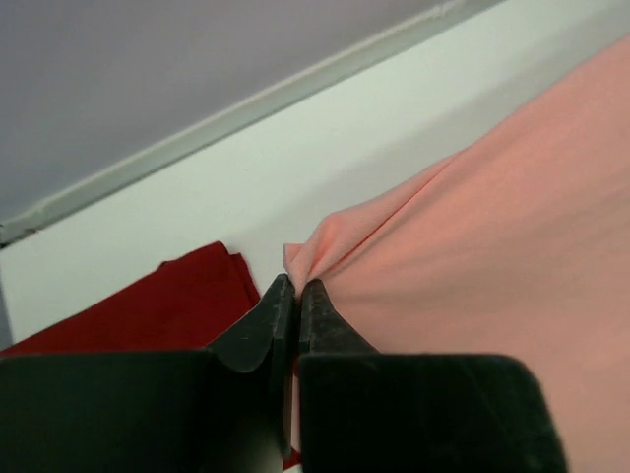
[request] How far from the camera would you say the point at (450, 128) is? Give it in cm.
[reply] Approximately 41.0 centimeters.
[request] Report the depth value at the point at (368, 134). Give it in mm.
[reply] Approximately 419 millimeters.
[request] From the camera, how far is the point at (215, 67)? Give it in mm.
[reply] Approximately 395 millimeters.
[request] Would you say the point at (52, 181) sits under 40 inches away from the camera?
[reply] Yes.
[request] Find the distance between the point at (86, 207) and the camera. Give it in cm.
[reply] Approximately 43.8 centimeters.
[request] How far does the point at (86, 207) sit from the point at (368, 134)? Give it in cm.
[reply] Approximately 33.1 centimeters.
